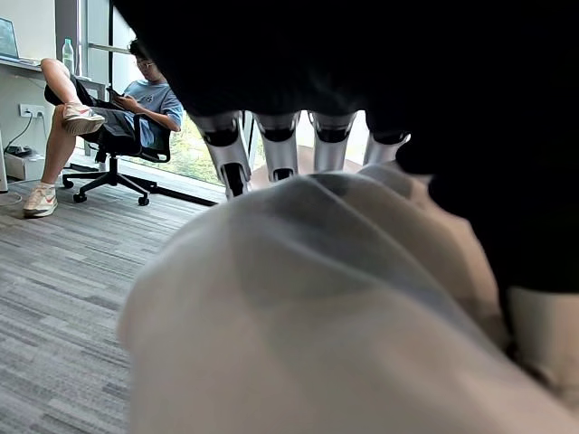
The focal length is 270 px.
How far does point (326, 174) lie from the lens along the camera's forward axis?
94 mm

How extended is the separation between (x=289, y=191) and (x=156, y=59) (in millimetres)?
50

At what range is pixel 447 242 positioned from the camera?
7.8cm

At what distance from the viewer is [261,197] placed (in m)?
0.091

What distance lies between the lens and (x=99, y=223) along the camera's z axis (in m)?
1.603

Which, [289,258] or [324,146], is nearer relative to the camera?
[289,258]

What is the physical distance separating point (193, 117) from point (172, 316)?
0.061 meters

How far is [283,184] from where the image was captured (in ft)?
0.311

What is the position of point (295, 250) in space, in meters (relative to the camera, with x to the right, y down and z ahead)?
(0.000, 0.007, 0.074)

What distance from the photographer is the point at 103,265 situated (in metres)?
1.298

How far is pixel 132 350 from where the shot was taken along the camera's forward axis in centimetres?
8.5

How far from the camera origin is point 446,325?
59 mm

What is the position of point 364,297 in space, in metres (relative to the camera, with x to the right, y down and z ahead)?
(0.016, 0.017, 0.064)

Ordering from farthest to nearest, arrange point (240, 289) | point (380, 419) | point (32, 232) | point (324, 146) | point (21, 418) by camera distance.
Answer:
point (32, 232) > point (21, 418) > point (324, 146) > point (240, 289) > point (380, 419)

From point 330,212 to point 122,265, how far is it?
1527mm

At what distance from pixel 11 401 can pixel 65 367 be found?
0.143 meters

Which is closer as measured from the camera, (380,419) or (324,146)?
(380,419)

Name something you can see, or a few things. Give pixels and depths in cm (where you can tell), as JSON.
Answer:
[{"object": "person", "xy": [136, 99]}, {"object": "white duvet", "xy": [343, 307], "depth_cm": 6.3}]
